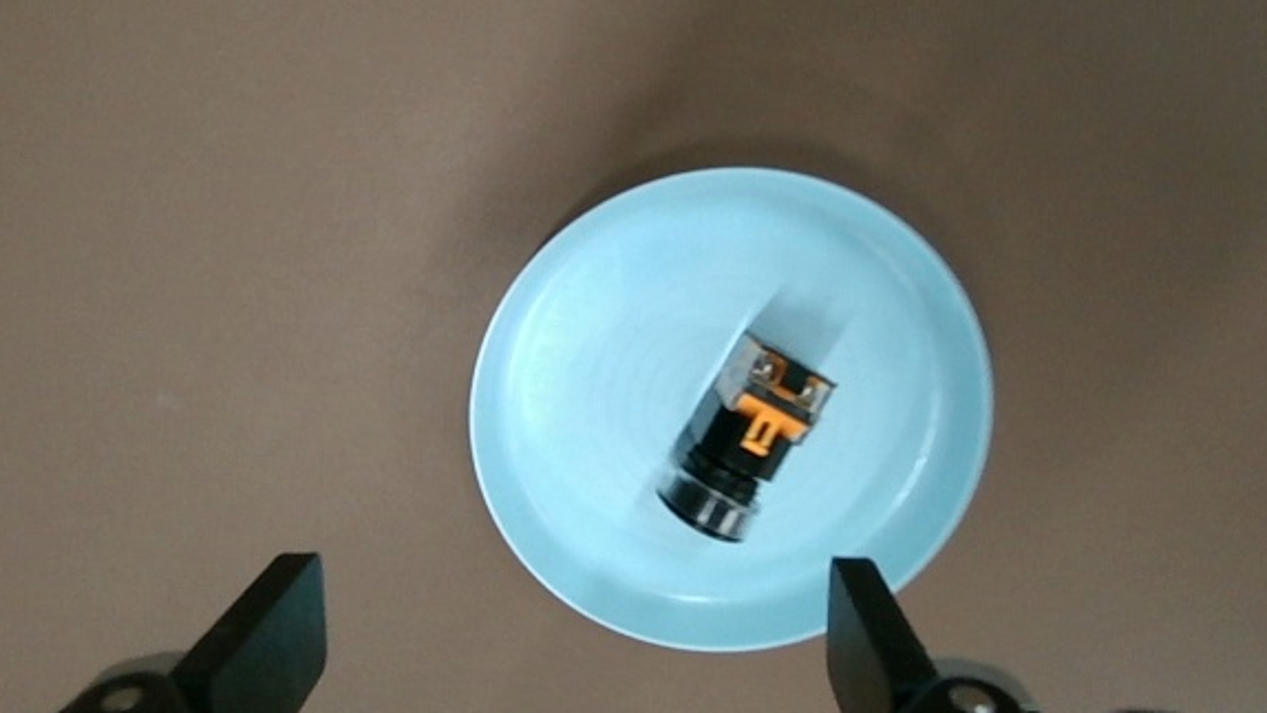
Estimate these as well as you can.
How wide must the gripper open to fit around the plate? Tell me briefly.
About 7.2 in.
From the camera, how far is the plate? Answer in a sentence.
I'd say 12.3 in.
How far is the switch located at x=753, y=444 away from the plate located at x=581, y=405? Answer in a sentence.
I get 2.6 in.
